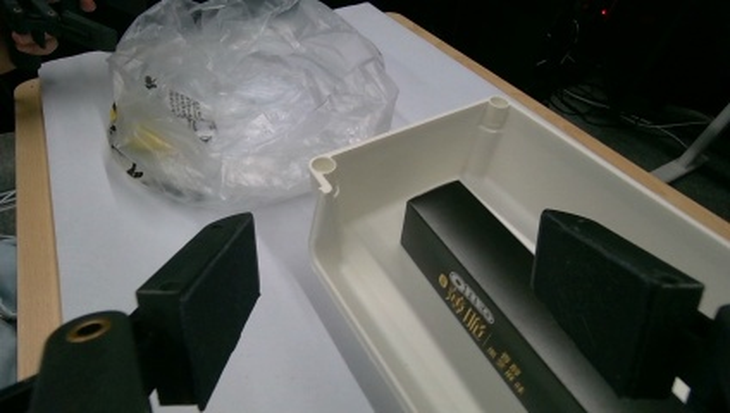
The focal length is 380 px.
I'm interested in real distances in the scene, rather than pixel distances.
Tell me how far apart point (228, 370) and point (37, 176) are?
0.283 meters

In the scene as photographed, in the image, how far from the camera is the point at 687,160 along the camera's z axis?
55.32 inches

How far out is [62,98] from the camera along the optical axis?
1.392 feet

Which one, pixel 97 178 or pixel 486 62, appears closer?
pixel 97 178

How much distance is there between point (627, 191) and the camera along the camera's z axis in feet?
0.866

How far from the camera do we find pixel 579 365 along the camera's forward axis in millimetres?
198

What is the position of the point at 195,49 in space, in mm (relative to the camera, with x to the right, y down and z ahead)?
(-191, -178, 421)

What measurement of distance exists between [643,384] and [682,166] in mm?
1795

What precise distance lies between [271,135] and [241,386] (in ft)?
0.618

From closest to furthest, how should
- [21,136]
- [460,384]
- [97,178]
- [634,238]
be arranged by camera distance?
[460,384] → [634,238] → [97,178] → [21,136]

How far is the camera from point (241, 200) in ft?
0.979

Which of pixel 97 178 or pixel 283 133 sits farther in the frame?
pixel 97 178

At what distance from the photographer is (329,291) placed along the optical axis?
258mm

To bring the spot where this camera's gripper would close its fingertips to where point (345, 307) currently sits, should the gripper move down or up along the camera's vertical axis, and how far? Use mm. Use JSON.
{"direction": "down", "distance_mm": 60}

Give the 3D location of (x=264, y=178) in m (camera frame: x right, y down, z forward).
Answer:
(-0.079, -0.022, 0.295)

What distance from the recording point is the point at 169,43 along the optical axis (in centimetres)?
40.2

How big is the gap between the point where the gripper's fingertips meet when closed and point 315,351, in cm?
17.3

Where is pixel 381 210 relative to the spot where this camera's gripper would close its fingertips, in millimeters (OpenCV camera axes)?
(6, -2, 221)

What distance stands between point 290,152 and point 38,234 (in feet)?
0.719

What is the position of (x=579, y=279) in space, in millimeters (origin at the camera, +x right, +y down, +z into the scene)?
(46, 16, 79)

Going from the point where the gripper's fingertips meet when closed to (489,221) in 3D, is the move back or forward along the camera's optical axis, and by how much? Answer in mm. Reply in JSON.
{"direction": "forward", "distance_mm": 150}

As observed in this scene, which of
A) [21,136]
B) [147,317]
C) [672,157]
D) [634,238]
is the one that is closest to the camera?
[147,317]

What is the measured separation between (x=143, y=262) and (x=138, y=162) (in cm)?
8.7

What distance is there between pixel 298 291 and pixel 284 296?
0.035 ft

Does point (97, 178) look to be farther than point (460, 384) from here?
Yes

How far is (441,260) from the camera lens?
0.852 feet

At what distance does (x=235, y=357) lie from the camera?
0.811ft
